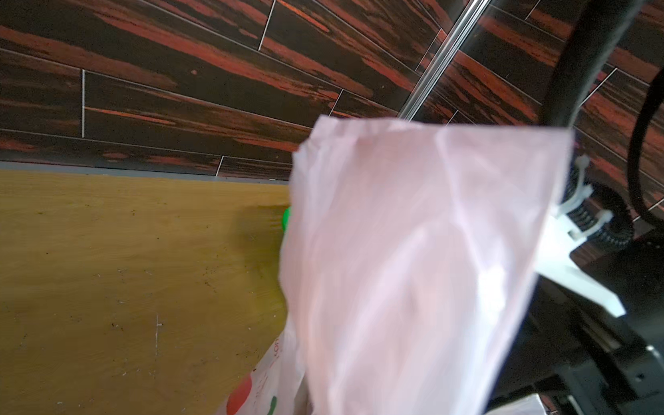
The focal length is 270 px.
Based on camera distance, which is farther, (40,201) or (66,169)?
(66,169)

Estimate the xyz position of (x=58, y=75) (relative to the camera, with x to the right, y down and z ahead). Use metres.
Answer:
(-0.372, -0.167, 0.401)

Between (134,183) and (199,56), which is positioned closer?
(199,56)

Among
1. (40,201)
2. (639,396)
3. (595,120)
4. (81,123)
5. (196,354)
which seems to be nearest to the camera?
(639,396)

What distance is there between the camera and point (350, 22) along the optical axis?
0.561m

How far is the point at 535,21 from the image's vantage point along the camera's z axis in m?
0.627

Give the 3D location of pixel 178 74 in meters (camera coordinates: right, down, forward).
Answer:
(-0.249, -0.202, 0.469)

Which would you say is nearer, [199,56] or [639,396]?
[639,396]

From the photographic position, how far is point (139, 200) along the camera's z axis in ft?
1.587

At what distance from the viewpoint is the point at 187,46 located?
449mm

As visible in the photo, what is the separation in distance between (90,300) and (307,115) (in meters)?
0.505

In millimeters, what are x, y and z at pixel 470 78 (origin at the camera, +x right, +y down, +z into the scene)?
(378, -324, 729)

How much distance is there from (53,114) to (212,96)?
0.220 m

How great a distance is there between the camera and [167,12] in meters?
0.412

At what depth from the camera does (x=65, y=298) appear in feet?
1.101

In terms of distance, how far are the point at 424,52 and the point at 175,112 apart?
621mm

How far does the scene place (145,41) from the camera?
420 mm

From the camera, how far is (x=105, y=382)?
29.6cm

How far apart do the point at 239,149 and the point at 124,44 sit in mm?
252

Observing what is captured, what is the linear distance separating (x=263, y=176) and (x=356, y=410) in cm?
69.4

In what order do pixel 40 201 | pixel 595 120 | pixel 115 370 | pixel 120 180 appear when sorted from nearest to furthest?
pixel 115 370 → pixel 40 201 → pixel 120 180 → pixel 595 120

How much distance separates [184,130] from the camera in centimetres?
53.8

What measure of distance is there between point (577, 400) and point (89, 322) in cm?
45.2
